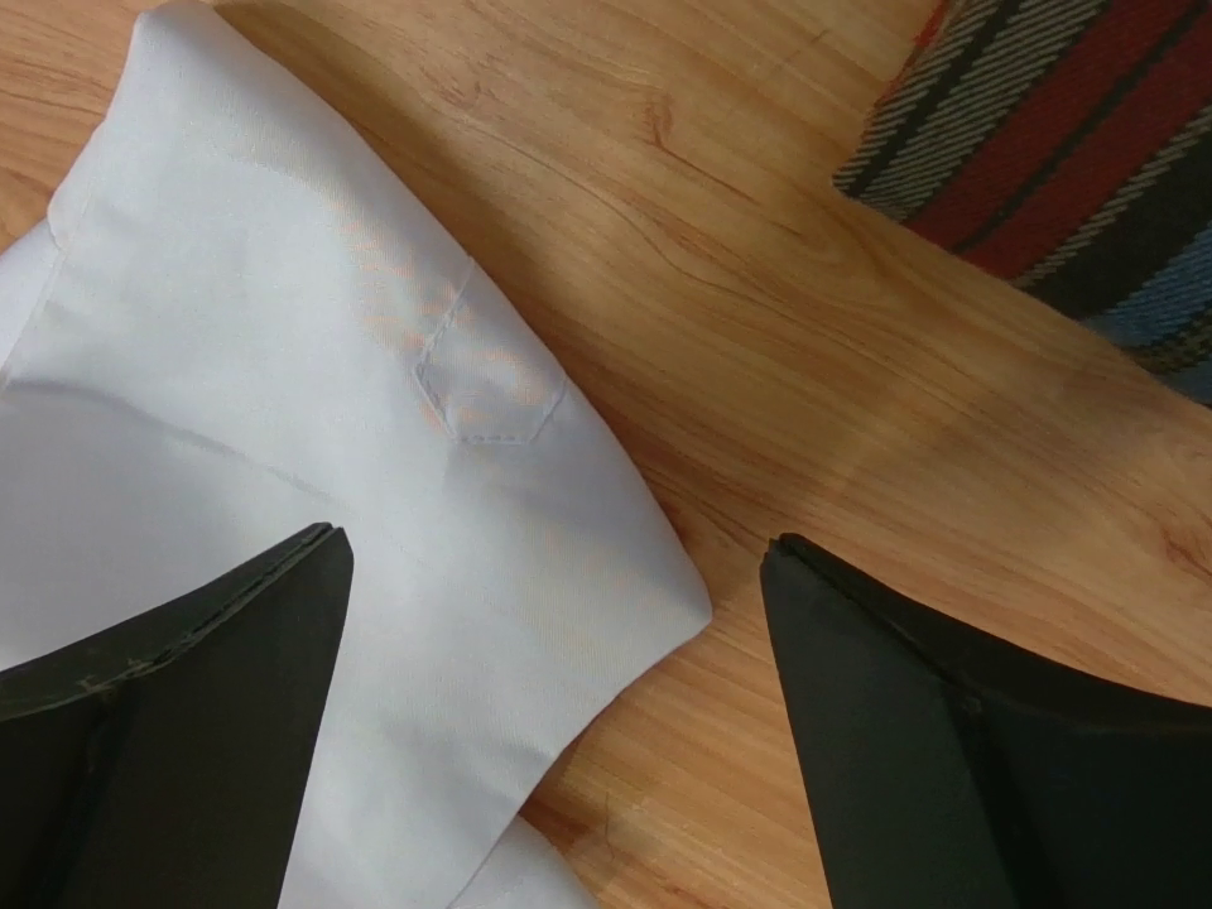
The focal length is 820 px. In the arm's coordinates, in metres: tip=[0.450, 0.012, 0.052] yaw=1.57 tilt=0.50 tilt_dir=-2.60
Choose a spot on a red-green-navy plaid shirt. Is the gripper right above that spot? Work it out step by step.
Red-green-navy plaid shirt: pixel (1162, 171)
Going straight down, the gripper lands at: (589, 474)
Gap right in the picture ≈ 0.079 m
Gap up in the picture ≈ 0.068 m
Picture right, in the arm's axes = (cos(yaw), sin(yaw)) = (cos(1.57), sin(1.57)) = (0.001, 1.000)
Picture up, in the arm's axes = (-sin(yaw), cos(yaw)) = (-1.000, 0.001)
Move = gap right × picture right + gap up × picture up = 0.079 × (0.001, 1.000) + 0.068 × (-1.000, 0.001) = (-0.068, 0.079) m
New position = tip + move = (0.450, 0.012) + (-0.068, 0.079) = (0.382, 0.091) m
Distance to move = √((-0.068)² + 0.079²) = 0.104 m
Lined up (within 0.02 m)? 0.104 ≥ 0.02, so no
